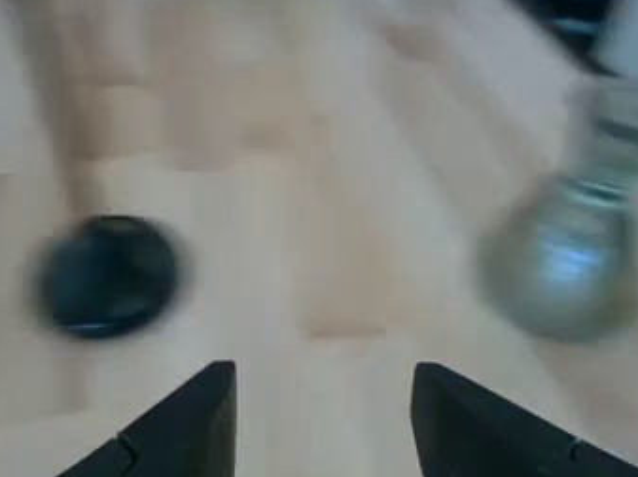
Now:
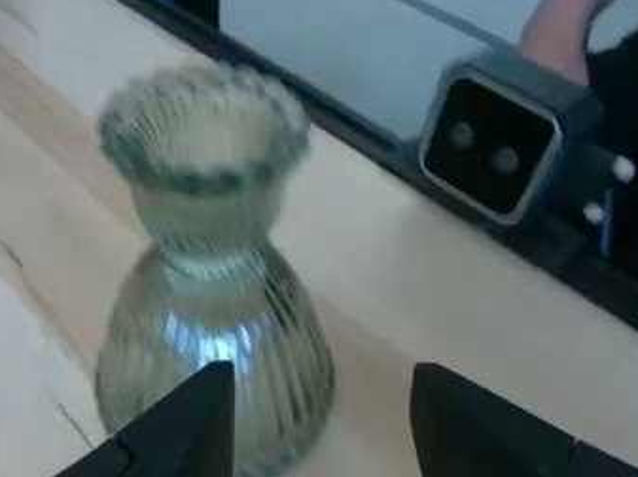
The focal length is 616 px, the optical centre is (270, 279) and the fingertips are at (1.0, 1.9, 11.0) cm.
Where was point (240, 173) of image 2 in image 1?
out of view
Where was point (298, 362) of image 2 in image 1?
[618, 287]
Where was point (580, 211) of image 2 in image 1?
out of view
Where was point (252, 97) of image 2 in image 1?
out of view
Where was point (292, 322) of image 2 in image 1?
[630, 259]
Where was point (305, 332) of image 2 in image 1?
[631, 274]
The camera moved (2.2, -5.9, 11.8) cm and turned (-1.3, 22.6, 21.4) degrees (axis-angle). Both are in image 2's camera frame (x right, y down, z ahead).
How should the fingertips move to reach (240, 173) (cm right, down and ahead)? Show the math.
Same point in image 1: out of view, so can't triangulate
Depth ≈ 10.6 cm
Right of the camera = (x − centre x) × depth / focal length = (240 − 270) × 10.6 / 616 = -0.5 cm
Down from the camera = (y − centre y) × depth / focal length = (173 − 279) × 10.6 / 616 = -1.8 cm
Offset = (right, down, depth) − fingertips = (-0.5, -1.8, 10.6) − (1.0, 1.9, 11.0) = (-1.5, -3.7, -0.4) cm
Between the fingers? no
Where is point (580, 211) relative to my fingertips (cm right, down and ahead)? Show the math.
Same point in image 1: out of view, so can't triangulate
Depth ≈ 20.4 cm
Right of the camera = (x − centre x) × depth / focal length = (580 − 270) × 20.4 / 616 = 10.3 cm
Down from the camera = (y − centre y) × depth / focal length = (211 − 279) × 20.4 / 616 = -2.3 cm
Offset = (right, down, depth) − fingertips = (10.3, -2.3, 20.4) − (1.0, 1.9, 11.0) = (9.3, -4.2, 9.4) cm
Between the fingers? no
